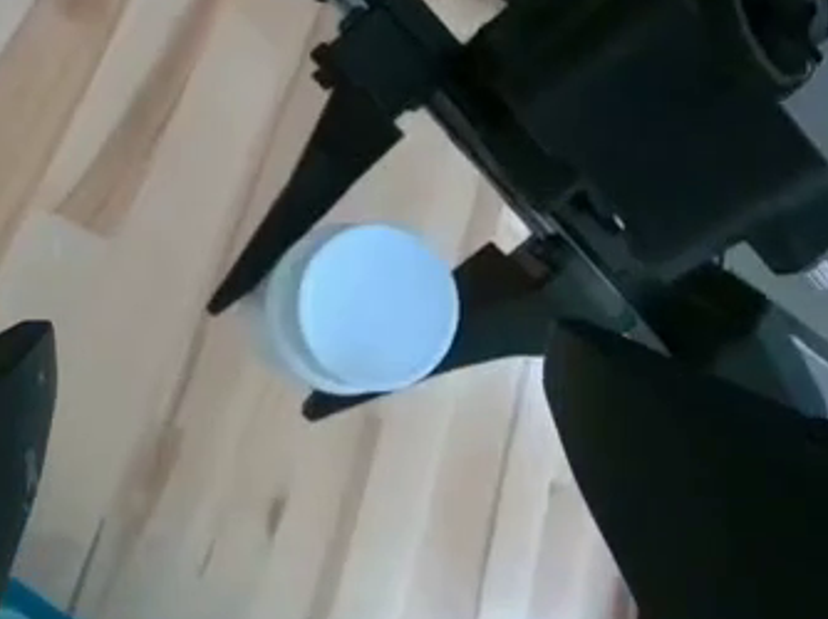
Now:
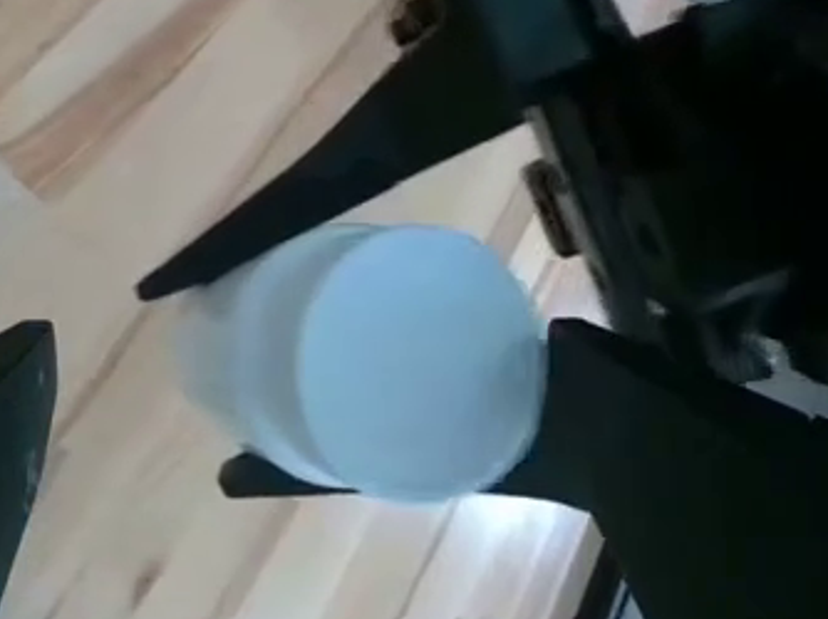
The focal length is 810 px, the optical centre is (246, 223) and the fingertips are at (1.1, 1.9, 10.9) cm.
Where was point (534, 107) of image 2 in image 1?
[422, 106]
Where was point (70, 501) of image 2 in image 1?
[195, 466]
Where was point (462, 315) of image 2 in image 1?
[400, 275]
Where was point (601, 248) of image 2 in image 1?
[503, 170]
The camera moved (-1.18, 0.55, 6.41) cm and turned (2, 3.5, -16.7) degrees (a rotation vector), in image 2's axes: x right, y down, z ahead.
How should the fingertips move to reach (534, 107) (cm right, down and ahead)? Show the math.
Match in image 1: (422, 106)
Lens distortion: small
With the camera's turn undone = (422, 106) rotated by (-2, -3.5, 16.7) degrees = (393, 183)
Disparity in x = 393 - 534 = -141 px
Pixels from centre = 393 - 246 = 147 px
Depth = (focal length × move right - pixels from centre × move ahead) / disparity = (810 × (-1.18) - 147 × 6.41) / (-141) = (-955.8 - 942.27) / (-141) = -1898.07 / (-141) = 13.5 cm
Right of the camera = (x - centre x) × depth / focal length = (534 - 246) × 13.5 / 810 = 4.8 cm
Down from the camera = (y - centre y) × depth / focal length = (107 - 223) × 13.5 / 810 = -1.9 cm
Offset = (right, down, depth) - fingertips = (4.8, -1.9, 13.5) - (1.1, 1.9, 10.9) = (3.7, -3.8, 2.6) cm
Between the fingers? no
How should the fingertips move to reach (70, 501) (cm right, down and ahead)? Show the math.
Match in image 1: (195, 466)
Lens distortion: small
With the camera's turn undone = (195, 466) rotated by (-2, -3.5, 16.7) degrees = (72, 466)
Disparity in y = 466 - 501 = -35 px
Pixels from centre = 466 - 223 = 243 px
Depth = (focal length × move down - pixels from centre × move ahead) / disparity = (810 × 0.55 - 243 × 6.41) / (-35) = (445.5 - 1557.63) / (-35) = -1112.13 / (-35) = 31.8 cm
Right of the camera = (x - centre x) × depth / focal length = (70 - 246) × 31.8 / 810 = -6.9 cm
Down from the camera = (y - centre y) × depth / focal length = (501 - 223) × 31.8 / 810 = 10.9 cm
Offset = (right, down, depth) - fingertips = (-6.9, 10.9, 31.8) - (1.1, 1.9, 10.9) = (-8.0, 9.0, 20.9) cm
Between the fingers? no
